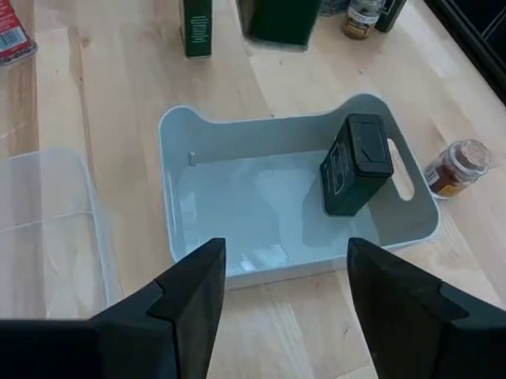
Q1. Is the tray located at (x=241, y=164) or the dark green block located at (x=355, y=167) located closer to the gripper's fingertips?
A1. The dark green block

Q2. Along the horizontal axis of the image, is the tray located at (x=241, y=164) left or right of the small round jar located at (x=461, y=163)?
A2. Left

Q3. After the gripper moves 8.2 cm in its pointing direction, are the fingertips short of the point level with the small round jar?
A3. Yes

